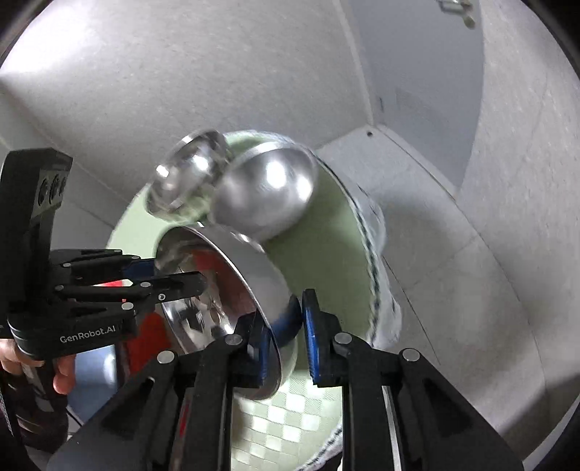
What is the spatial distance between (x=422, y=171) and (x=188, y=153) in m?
1.424

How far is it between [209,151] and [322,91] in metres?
1.394

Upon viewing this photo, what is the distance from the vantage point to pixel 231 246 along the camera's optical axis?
0.110 meters

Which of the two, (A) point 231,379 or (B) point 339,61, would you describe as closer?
(A) point 231,379

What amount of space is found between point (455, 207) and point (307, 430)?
138.6 centimetres

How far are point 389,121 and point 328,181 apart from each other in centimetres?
159.1

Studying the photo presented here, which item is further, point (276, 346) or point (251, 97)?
point (251, 97)

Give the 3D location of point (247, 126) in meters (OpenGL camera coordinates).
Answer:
(-0.243, 0.734, -1.336)

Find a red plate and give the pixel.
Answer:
(145, 337)

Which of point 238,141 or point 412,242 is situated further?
point 412,242

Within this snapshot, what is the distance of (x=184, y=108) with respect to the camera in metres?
1.092

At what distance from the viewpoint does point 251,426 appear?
0.527 feet

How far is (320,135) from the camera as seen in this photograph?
1.567 m

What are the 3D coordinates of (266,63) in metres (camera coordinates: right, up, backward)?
(-0.102, 1.039, -1.037)

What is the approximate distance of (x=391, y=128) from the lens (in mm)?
1420

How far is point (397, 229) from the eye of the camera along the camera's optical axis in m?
1.137

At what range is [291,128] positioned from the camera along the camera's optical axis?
4.748ft

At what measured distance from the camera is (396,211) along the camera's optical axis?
1181 millimetres
